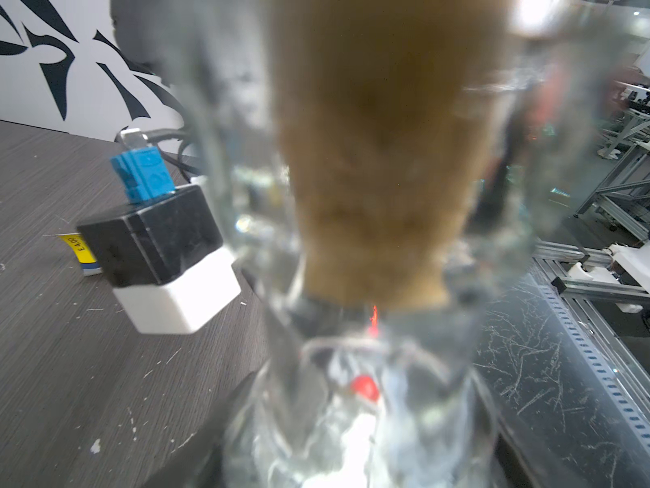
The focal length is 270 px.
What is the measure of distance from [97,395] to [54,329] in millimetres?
103

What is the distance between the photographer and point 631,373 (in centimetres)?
42.5

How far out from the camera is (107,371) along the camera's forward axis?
336 mm

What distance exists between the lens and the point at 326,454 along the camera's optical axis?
0.206 feet

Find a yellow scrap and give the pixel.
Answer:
(78,250)

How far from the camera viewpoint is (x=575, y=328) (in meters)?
0.474

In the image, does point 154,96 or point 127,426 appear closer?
point 127,426

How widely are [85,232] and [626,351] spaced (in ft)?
2.519

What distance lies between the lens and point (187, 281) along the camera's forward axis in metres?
0.108

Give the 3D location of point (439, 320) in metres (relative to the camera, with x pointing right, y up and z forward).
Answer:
(0.029, -0.018, 0.067)

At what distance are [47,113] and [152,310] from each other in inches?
33.44

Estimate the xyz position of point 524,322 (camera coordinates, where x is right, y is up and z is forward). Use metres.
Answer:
(0.370, -0.136, 0.468)

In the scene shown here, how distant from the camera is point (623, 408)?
38.0 centimetres

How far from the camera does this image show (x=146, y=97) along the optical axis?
25.53 inches

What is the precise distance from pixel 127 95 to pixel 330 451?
80.5cm

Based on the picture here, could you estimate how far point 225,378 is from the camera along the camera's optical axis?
1.133ft

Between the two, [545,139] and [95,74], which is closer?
[545,139]

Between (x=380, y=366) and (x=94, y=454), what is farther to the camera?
(x=94, y=454)
